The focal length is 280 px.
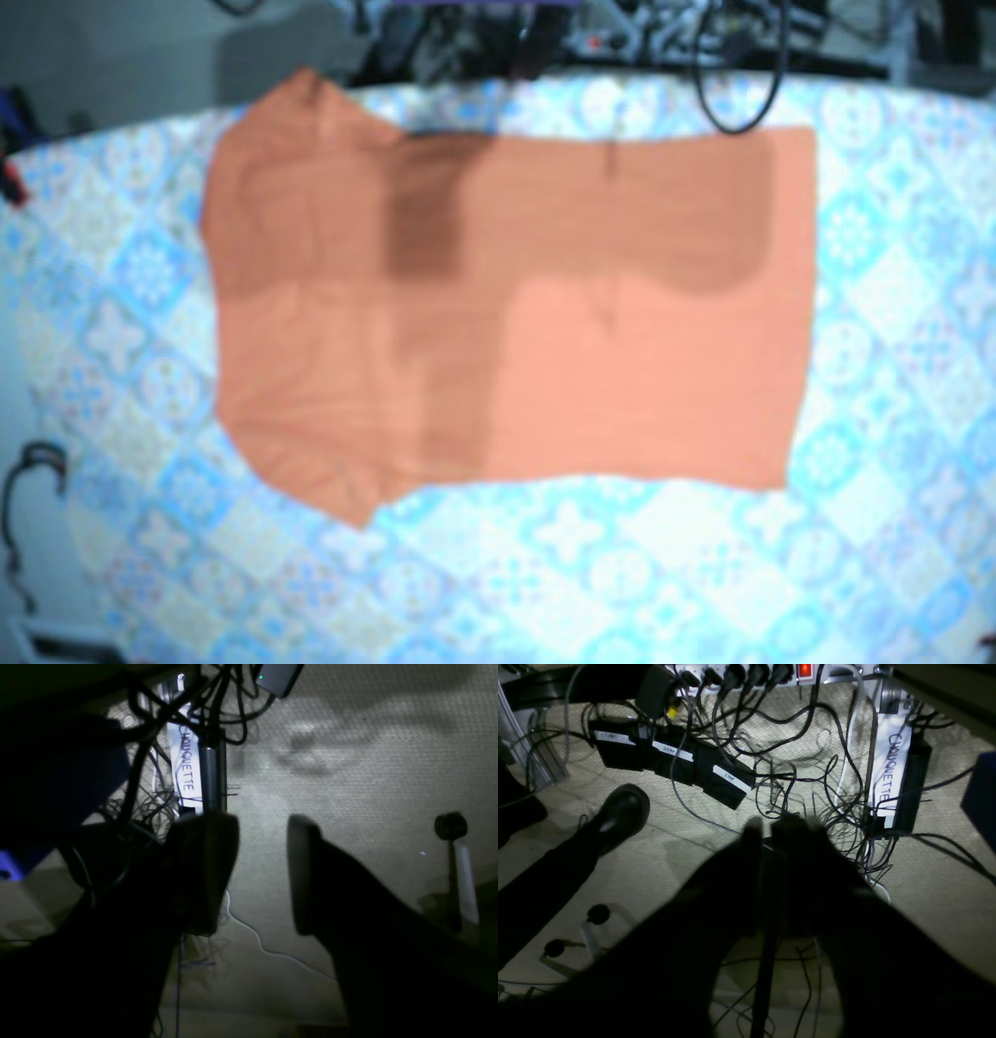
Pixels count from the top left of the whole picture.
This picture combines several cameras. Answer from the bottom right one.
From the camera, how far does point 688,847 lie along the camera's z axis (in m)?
0.91

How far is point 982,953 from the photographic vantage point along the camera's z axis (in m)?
0.95

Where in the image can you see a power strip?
[742,672]

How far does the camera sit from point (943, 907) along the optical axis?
0.87 metres

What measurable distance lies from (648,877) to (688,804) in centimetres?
34.7

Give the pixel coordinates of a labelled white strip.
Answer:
(892,767)

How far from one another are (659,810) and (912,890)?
2.703 ft

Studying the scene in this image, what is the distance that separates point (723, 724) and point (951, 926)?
986 millimetres

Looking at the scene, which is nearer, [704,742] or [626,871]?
[704,742]

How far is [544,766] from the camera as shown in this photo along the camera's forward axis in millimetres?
751

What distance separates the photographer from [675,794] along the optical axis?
808 mm

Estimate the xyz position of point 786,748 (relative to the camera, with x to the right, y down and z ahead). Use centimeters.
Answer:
(8.9, -23.1, 62.8)

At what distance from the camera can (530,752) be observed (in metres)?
0.70

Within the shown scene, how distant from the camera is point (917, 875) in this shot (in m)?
0.82

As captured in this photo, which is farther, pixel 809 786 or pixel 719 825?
pixel 719 825

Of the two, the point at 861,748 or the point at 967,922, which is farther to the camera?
the point at 967,922

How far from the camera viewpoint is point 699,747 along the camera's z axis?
0.61 m

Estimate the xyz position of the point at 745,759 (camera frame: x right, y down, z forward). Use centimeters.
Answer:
(0.0, -21.5, 66.5)

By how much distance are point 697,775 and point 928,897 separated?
80.6cm

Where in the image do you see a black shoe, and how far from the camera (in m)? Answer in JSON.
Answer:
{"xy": [620, 812], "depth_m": 0.803}
